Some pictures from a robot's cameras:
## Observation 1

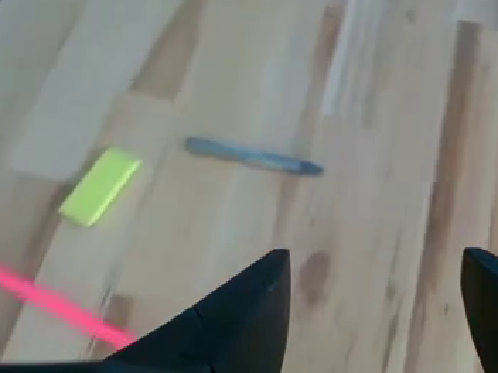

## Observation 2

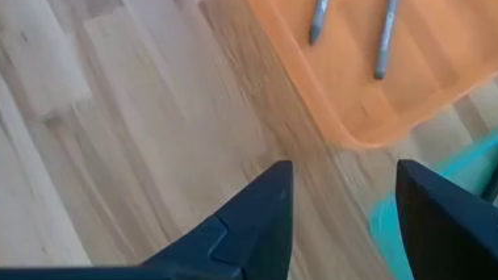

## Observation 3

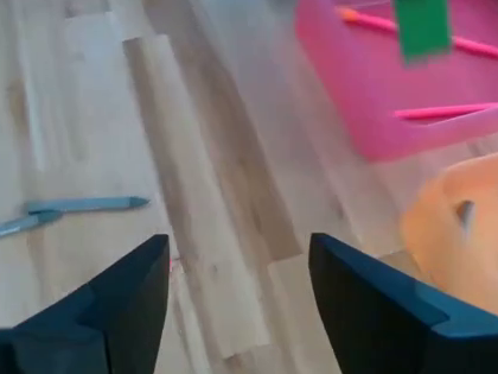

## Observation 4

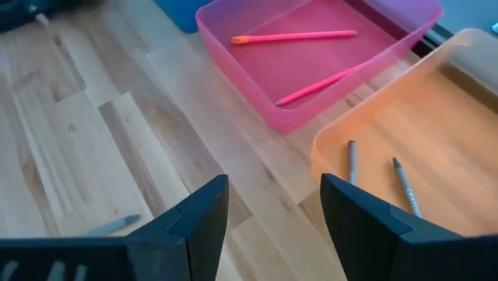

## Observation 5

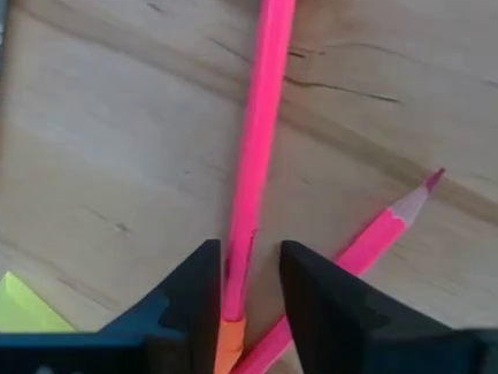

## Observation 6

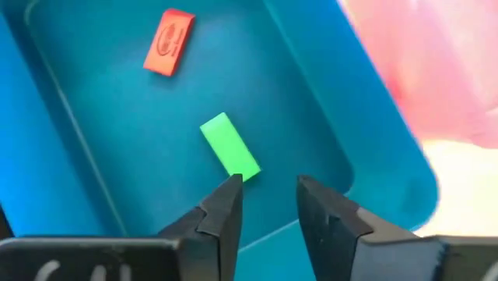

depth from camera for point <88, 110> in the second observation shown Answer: 29.3 centimetres
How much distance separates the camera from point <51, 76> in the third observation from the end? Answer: 35.4 centimetres
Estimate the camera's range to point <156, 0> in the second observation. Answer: 30.7 centimetres
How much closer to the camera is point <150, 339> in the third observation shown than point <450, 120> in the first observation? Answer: 22.8 centimetres
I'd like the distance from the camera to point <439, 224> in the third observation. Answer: 26.1 centimetres
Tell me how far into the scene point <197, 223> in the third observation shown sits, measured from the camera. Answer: 28.3 centimetres
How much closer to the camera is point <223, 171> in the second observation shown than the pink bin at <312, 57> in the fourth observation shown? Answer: 7.1 centimetres
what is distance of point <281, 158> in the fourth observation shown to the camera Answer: 29.7 centimetres
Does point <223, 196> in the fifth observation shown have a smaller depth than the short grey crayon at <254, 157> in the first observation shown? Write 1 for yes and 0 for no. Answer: 1
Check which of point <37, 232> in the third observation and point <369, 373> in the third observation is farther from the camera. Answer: point <37, 232> in the third observation
